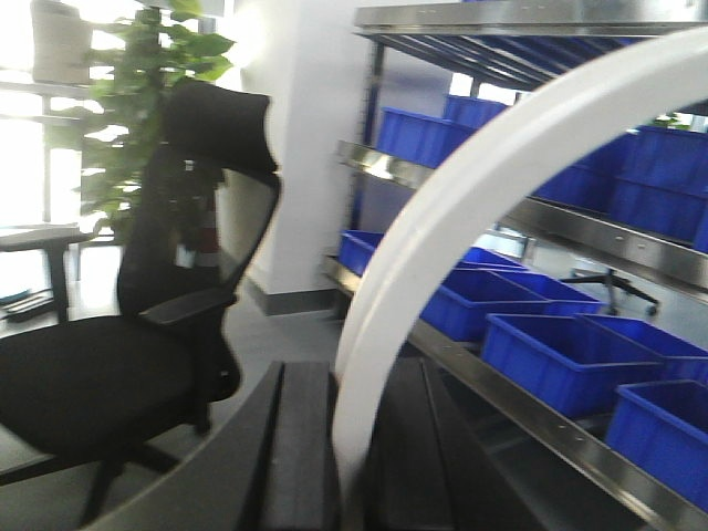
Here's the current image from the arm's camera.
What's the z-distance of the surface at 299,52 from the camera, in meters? 2.233 meters
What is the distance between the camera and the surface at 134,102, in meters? 2.426 meters
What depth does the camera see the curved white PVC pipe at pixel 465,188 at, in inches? 3.2 inches
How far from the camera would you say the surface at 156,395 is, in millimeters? 1273 millimeters
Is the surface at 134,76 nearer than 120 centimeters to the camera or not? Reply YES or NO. NO
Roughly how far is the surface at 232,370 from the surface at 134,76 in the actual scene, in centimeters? 156.1 centimeters
